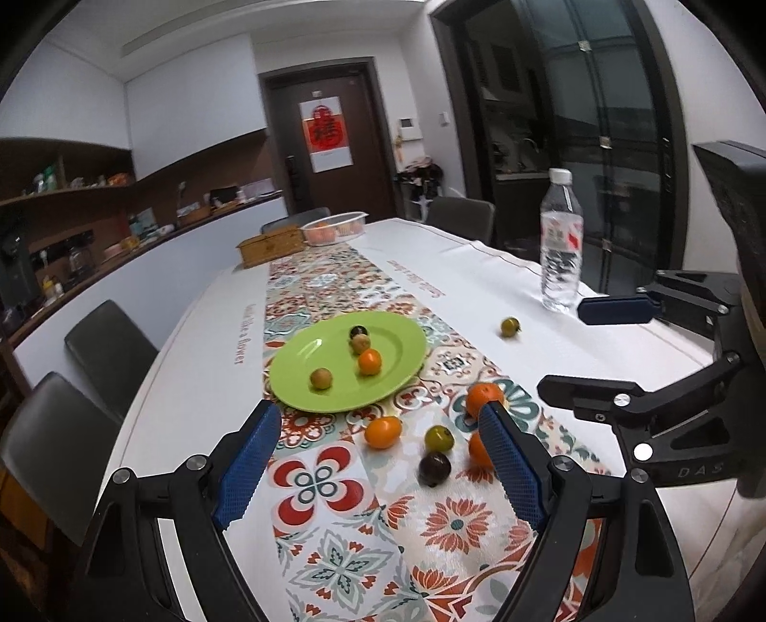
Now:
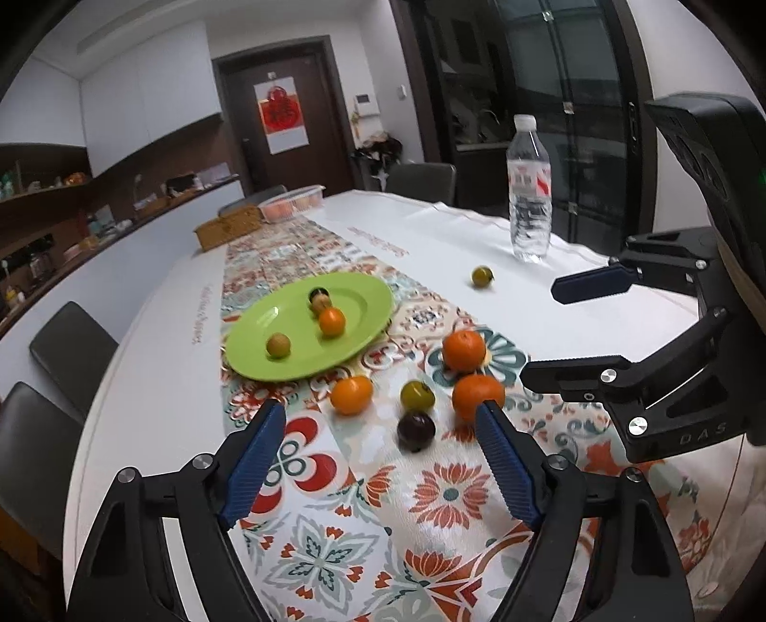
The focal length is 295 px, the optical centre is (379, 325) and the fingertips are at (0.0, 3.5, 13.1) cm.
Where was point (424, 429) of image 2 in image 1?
[442, 468]
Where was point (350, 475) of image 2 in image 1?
[375, 501]
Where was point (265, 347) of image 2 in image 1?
[308, 378]
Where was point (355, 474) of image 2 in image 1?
[379, 500]
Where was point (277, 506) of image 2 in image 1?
[308, 521]
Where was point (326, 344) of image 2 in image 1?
[363, 382]
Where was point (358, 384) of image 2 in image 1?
[390, 424]
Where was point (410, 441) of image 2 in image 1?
[428, 477]
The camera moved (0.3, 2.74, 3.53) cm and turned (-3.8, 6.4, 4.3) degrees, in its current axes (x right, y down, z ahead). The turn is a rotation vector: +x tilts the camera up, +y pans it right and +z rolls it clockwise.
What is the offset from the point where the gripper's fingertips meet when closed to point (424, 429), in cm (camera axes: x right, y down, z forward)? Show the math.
In image 1: (442, 468)
Lens distortion: too large to triangulate
Estimated depth ≈ 19.7 cm
Right of the camera ≈ 3.2 cm
Down from the camera ≈ 7.4 cm
From the fingertips = (right, down, depth) - fingertips = (3.2, 7.4, 19.7) - (0.0, 3.5, 13.1) = (3.2, 3.9, 6.6) cm
Would the fingertips close on that exact spot? no
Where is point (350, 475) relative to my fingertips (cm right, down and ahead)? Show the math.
In image 1: (375, 501)
Lens distortion: too large to triangulate
Estimated depth ≈ 19.4 cm
Right of the camera ≈ -2.1 cm
Down from the camera ≈ 11.0 cm
From the fingertips = (right, down, depth) - fingertips = (-2.1, 11.0, 19.4) - (0.0, 3.5, 13.1) = (-2.1, 7.5, 6.3) cm
Would the fingertips close on that exact spot? no
